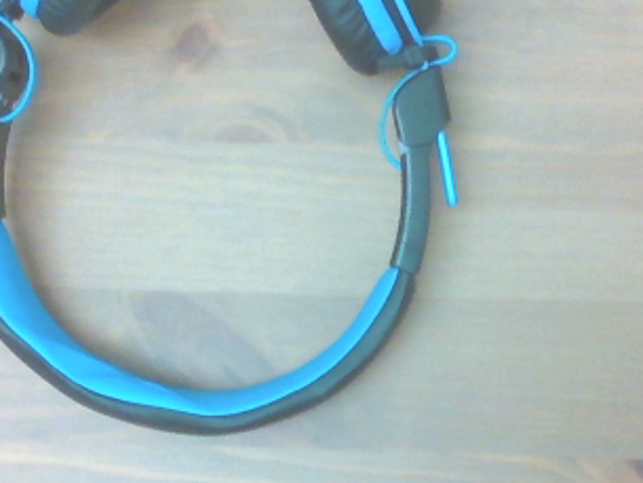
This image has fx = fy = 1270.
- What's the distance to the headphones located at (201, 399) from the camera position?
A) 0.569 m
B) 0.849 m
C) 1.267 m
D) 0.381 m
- D) 0.381 m
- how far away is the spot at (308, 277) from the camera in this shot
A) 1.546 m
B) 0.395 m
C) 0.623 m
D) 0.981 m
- B) 0.395 m
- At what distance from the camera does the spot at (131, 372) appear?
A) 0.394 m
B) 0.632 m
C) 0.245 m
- A) 0.394 m
